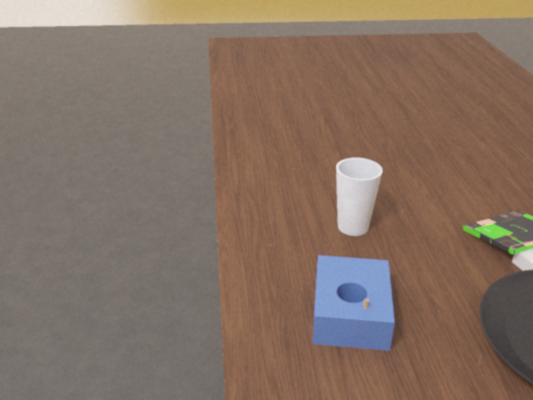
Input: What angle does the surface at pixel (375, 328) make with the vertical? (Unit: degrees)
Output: 0°
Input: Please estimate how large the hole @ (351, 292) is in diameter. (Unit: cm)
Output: 4 cm
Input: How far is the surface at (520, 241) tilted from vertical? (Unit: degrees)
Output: 77°
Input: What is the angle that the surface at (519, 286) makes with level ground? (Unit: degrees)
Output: 29°
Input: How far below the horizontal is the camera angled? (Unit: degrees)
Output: 32°
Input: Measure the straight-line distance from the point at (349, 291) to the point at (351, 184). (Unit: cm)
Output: 18 cm
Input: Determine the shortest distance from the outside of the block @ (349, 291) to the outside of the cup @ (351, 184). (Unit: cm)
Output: 11 cm
